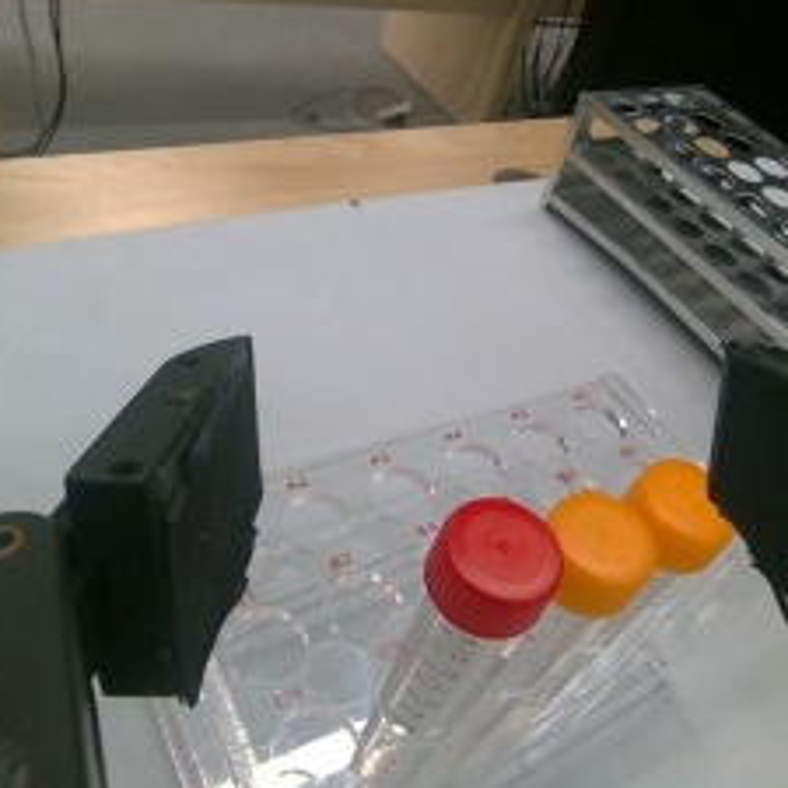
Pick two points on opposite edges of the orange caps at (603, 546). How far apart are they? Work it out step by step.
True span ≈ 2.2 cm
Opposite edges: (596, 493), (612, 614)
Apparent span = √((612 - 596)² + (614 - 493)²) = 122 px
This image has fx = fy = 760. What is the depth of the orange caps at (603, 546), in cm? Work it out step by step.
Distance from the camera = focal length × true span / apparent span = 760 × 2.2 / 122 = 13.7 cm
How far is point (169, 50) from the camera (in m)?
2.061
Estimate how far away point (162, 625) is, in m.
0.070
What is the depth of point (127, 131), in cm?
172.7
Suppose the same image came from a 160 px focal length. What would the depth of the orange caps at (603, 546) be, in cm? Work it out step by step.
Distance from the camera = focal length × true span / apparent span = 160 × 2.2 / 122 = 2.9 cm
